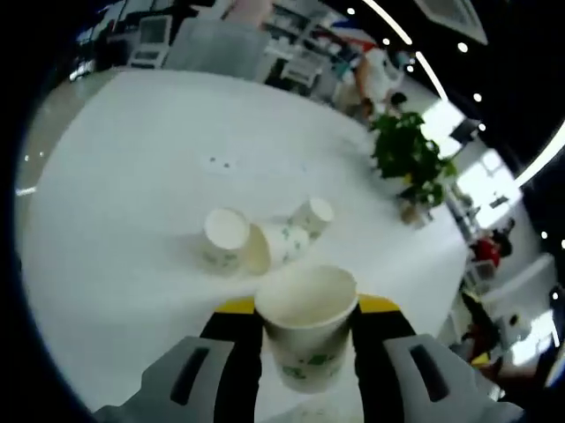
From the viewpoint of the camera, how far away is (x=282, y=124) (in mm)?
558

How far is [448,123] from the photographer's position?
3.334 metres

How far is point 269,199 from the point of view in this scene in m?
0.359

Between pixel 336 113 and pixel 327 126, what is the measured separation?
0.340 metres

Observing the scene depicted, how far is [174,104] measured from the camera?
363 millimetres

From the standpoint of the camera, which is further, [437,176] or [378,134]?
[378,134]

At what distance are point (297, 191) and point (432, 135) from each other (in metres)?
5.203

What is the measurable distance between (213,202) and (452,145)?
5.191m

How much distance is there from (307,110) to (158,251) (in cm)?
80.7

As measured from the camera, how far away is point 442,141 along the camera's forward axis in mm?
3536

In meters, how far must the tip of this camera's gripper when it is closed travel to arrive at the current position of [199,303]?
0.164

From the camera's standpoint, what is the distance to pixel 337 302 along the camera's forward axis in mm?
93

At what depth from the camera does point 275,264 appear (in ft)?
0.789

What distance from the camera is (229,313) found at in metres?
0.087

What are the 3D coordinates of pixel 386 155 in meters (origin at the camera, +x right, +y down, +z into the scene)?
(0.280, -0.206, 0.563)

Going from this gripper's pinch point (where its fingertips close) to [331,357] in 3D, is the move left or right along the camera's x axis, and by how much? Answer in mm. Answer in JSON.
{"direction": "right", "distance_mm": 20}

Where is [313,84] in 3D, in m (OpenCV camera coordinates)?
(0.158, -1.856, 2.150)

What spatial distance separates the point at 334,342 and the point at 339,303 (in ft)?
0.075

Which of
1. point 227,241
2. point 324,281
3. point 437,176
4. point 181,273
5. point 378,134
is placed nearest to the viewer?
point 324,281

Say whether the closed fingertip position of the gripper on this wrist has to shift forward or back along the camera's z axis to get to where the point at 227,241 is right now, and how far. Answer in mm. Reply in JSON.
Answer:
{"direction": "forward", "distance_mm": 61}

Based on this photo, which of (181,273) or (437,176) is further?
(437,176)

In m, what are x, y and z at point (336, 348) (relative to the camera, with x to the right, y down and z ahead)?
(0.020, 0.076, 0.088)

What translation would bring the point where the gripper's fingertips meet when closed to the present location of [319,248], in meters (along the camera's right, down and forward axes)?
(0.034, 0.011, 0.232)

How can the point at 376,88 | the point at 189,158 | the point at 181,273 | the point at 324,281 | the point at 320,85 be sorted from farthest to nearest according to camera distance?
1. the point at 320,85
2. the point at 376,88
3. the point at 189,158
4. the point at 181,273
5. the point at 324,281

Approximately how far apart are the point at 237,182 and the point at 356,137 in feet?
2.463

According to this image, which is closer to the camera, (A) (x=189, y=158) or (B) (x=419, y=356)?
(B) (x=419, y=356)

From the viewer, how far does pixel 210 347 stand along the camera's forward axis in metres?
0.055
